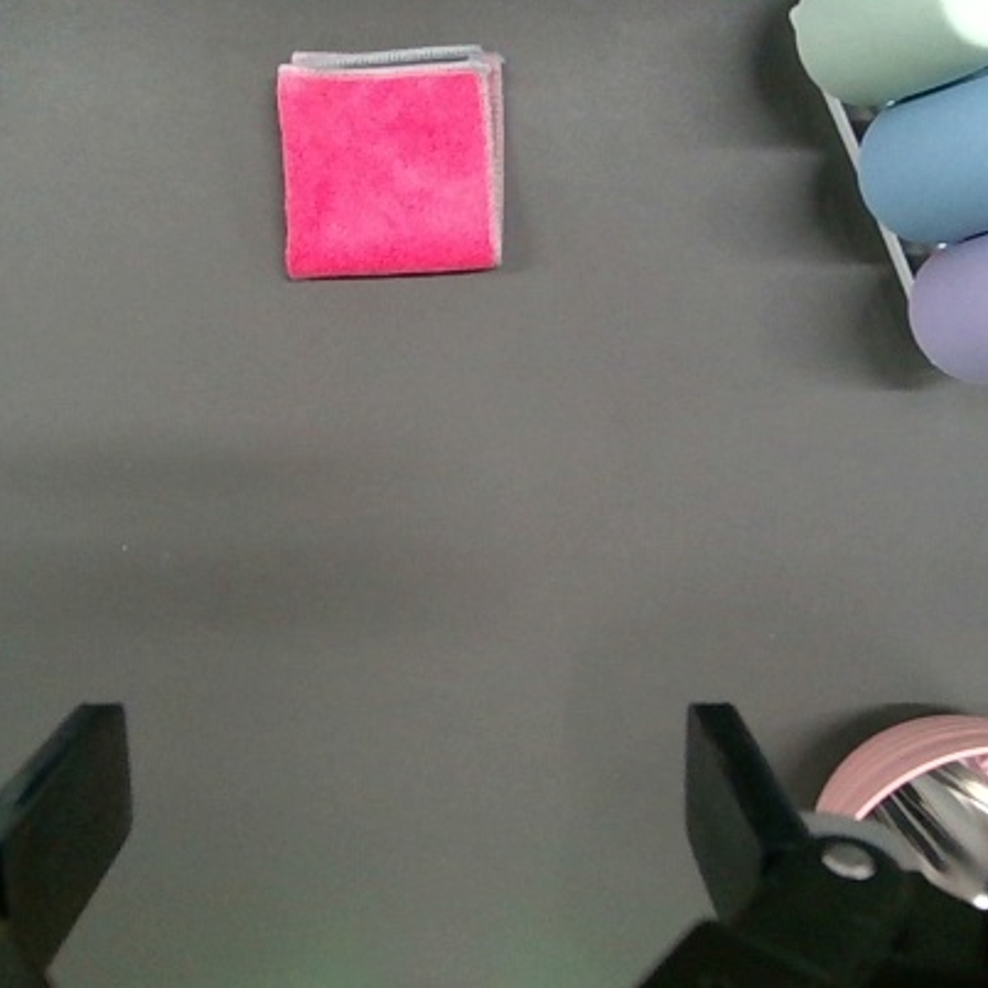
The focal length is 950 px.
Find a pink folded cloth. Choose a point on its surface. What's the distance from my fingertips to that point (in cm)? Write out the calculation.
Where the fingertips would meet: at (389, 748), depth ≈ 16.4 cm
Pink folded cloth: at (389, 168), depth ≈ 51.6 cm
Forward = object depth - fingertip depth = 51.6 - 16.4 = 35.2 cm
Right of the fingertips ≈ -2.3 cm
Down from the fingertips ≈ -18.7 cm
Total distance = √(forward² + right² + down²) = √(35.2² + (-2.3)² + (-18.7)²) = 39.9 cm
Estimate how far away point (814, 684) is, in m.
0.60
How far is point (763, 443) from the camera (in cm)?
56.5
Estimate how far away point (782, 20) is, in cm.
51.5
